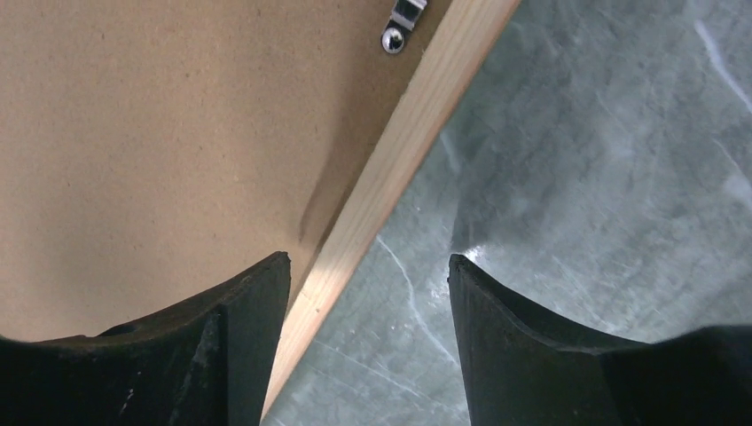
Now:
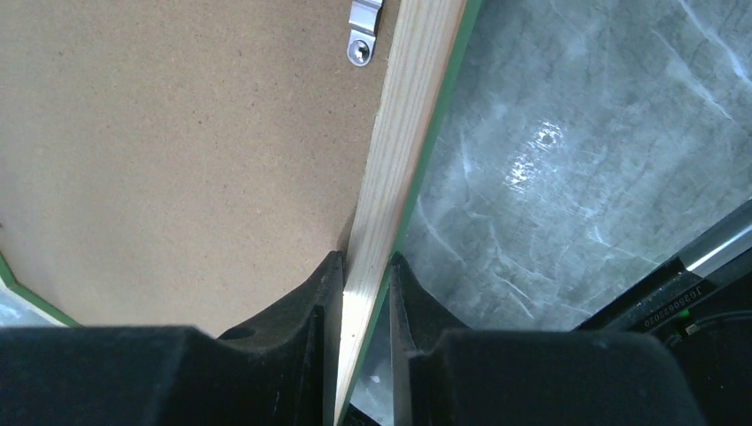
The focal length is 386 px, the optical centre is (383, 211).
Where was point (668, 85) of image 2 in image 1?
[724, 202]
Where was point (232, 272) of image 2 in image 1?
hidden
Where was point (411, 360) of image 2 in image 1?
on the gripper
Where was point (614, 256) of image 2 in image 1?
hidden
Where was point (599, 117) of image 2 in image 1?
[637, 227]
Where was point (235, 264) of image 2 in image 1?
hidden
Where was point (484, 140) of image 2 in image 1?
[497, 236]
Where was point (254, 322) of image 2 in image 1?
on the gripper
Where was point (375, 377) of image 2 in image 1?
out of view
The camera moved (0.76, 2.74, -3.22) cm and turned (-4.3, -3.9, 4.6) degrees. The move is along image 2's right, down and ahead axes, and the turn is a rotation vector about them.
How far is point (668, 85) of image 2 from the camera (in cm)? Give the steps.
Match in image 1: (724, 202)
Lens distortion: small
Corrected for the turn = (724, 202) rotated by (4.3, 3.9, -4.6) degrees = (774, 141)
Shift in x = 774 − 668 = 106 px
Pixels from centre = 774 − 383 = 391 px
Depth = (focal length × move right − pixels from centre × move ahead) / shift = (386 × 0.76 − 391 × (-3.22)) / 106 = (293.36 − (-1259.02)) / 106 = 1552.38 / 106 = 14.6 cm
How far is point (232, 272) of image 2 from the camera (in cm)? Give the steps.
Match in image 1: hidden, so can't triangulate
Estimated depth ≈ 21.2 cm
